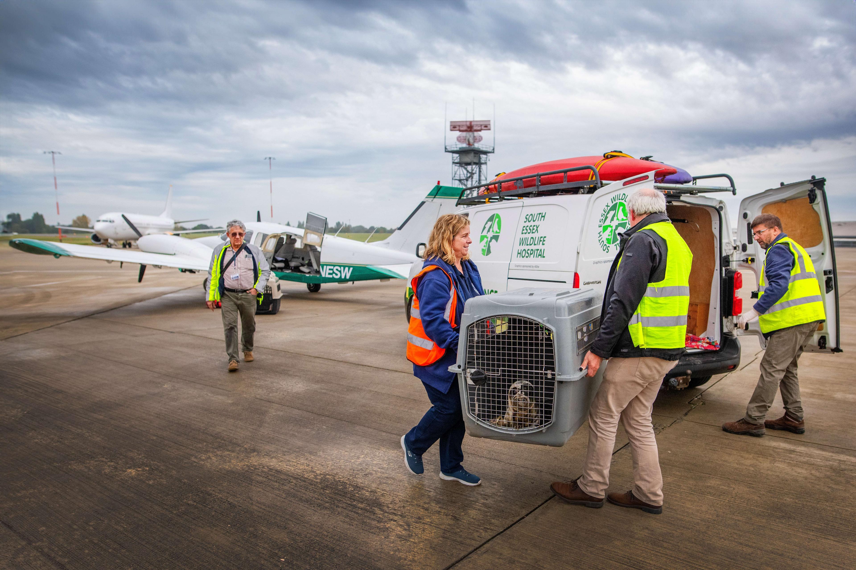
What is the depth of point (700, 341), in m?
4.617
